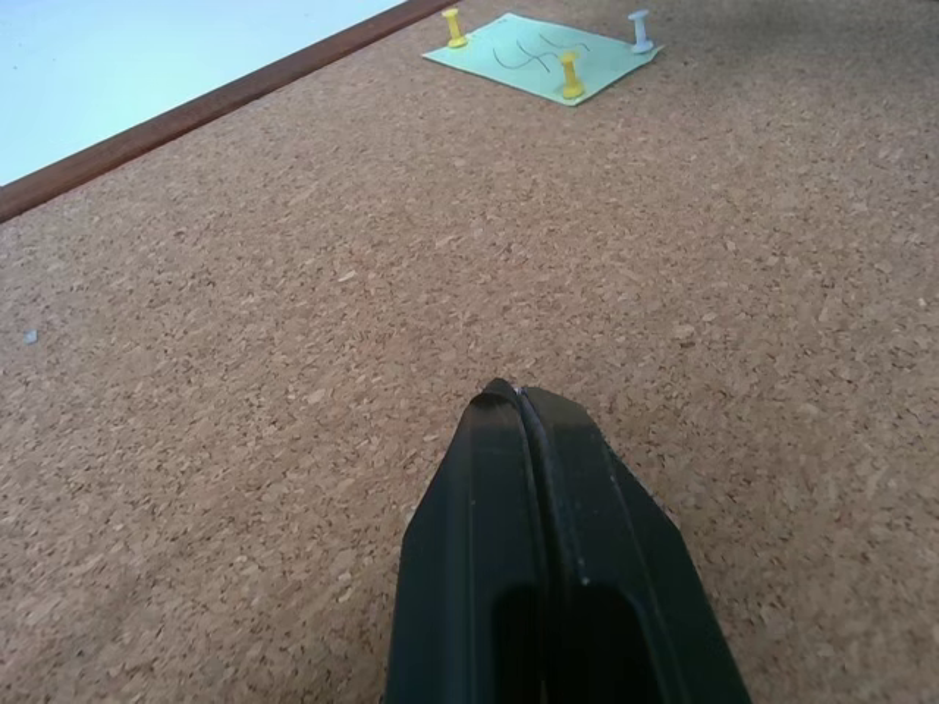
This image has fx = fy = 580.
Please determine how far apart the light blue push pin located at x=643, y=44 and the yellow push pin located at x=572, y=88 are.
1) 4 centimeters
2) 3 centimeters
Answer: 1
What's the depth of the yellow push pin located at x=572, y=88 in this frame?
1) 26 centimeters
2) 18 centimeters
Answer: 2
